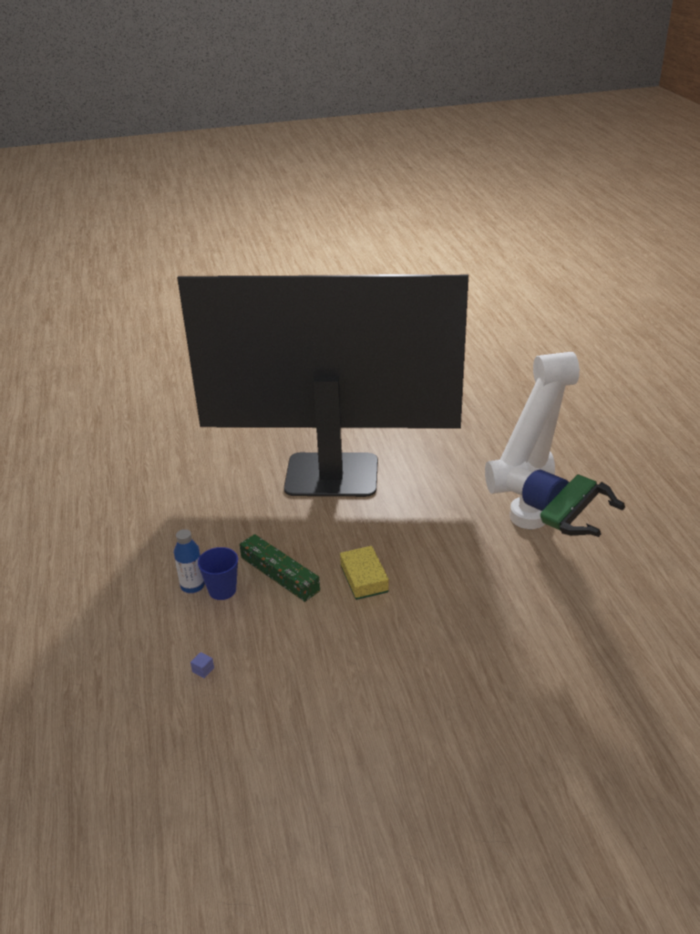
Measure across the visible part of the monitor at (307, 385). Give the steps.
Actual size ~ 60.6 cm
Edge pixels: (193, 385), (462, 385)
Size in the image = 462 - 193 = 269 px
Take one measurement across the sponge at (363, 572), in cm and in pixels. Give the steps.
Actual size ~ 7.7 cm
Edge pixels: (347, 580), (381, 565)
Size in the image = sqrt((381 - 347)**2 + (580 - 565)**2) = 37 px
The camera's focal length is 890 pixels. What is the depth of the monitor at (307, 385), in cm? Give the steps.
Distance from the camera = focal length * actual size / size in the image = 890 * 60.6 / 269 = 200.5 cm
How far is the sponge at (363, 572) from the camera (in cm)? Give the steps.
Distance from the camera = focal length * actual size / size in the image = 890 * 7.7 / 37 = 185.2 cm
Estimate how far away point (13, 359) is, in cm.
267.6
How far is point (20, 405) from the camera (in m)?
2.463
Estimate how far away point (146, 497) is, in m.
2.108
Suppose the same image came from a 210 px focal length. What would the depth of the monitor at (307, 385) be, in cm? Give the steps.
Distance from the camera = focal length * actual size / size in the image = 210 * 60.6 / 269 = 47.3 cm
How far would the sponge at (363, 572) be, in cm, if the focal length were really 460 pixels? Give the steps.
Distance from the camera = focal length * actual size / size in the image = 460 * 7.7 / 37 = 95.7 cm
